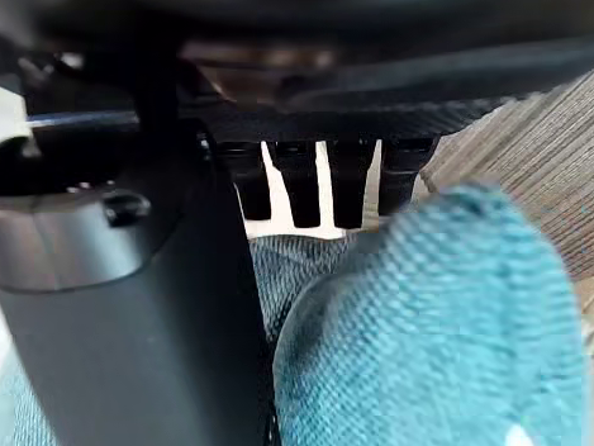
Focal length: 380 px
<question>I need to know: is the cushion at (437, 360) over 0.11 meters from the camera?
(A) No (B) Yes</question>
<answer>A</answer>
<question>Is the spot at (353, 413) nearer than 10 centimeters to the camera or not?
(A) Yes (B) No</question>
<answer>A</answer>
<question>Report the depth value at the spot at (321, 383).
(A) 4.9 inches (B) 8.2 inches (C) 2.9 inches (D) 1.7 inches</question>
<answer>C</answer>
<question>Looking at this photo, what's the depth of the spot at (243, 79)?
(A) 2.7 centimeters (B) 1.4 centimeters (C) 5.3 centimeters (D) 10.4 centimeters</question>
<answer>C</answer>
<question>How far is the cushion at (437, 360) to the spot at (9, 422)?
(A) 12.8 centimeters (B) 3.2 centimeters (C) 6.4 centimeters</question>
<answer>A</answer>
